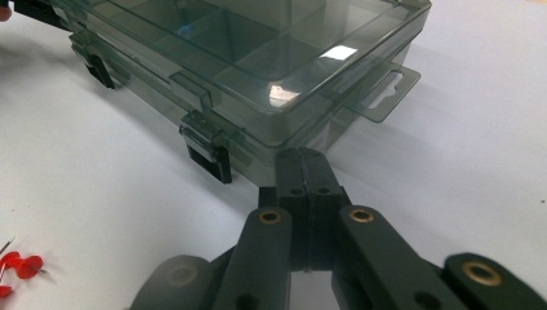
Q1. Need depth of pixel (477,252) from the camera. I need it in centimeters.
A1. 11.5 centimeters

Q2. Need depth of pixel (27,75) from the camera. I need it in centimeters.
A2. 20.9 centimeters

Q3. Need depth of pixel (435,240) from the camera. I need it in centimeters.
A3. 11.9 centimeters

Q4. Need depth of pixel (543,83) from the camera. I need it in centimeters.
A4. 17.5 centimeters

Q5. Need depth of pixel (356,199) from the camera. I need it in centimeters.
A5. 13.3 centimeters

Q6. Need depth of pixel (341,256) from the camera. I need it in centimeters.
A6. 7.4 centimeters

